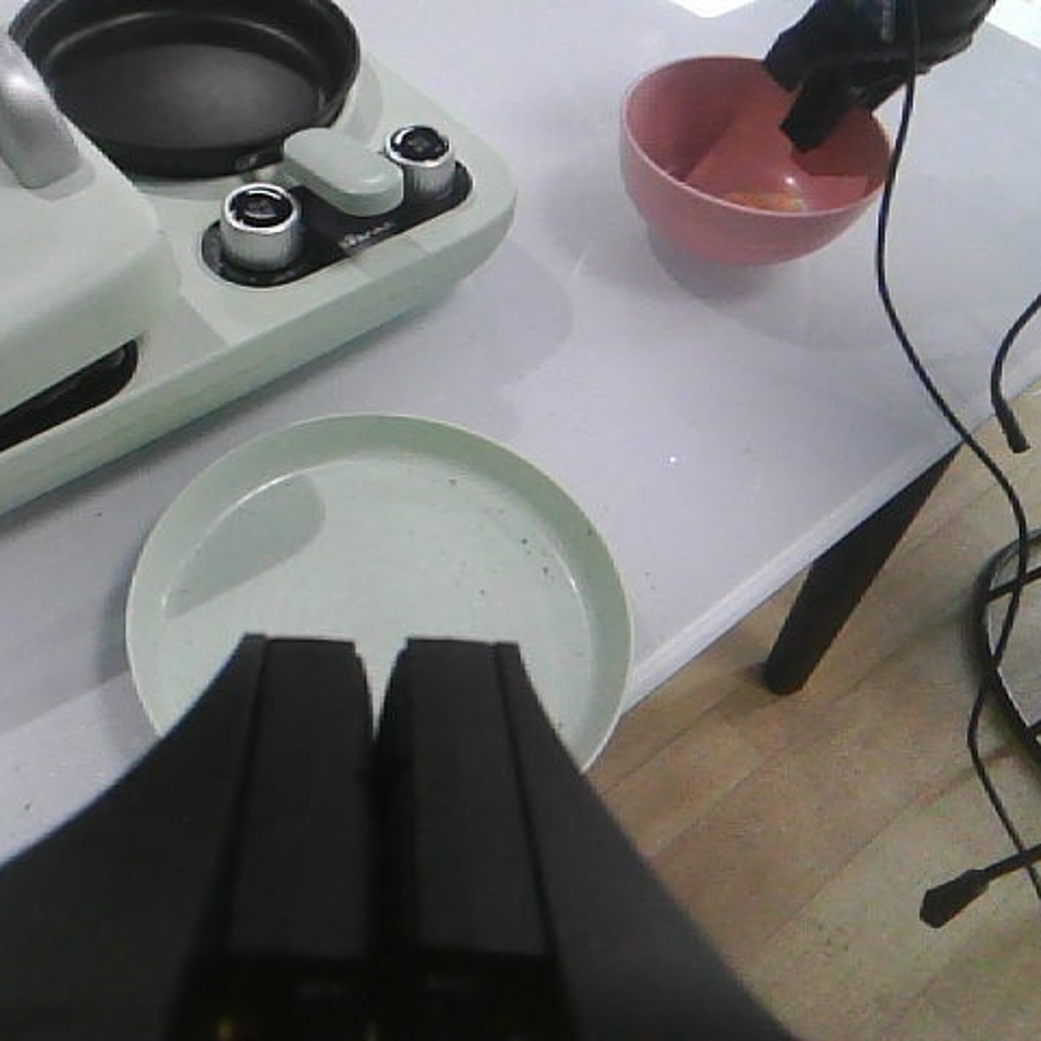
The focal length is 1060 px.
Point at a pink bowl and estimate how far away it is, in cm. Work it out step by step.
Location: (718, 207)
Opposite edges: (623, 108), (854, 217)
Apparent size = √((854 − 623)² + (217 − 108)²) = 255 px
True size ≈ 12.5 cm
Depth = focal length × true size ÷ apparent size = 1060 × 12.5 ÷ 255 = 52.0 cm
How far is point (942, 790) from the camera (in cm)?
122.7
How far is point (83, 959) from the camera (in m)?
0.06
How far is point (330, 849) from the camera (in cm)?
8.0
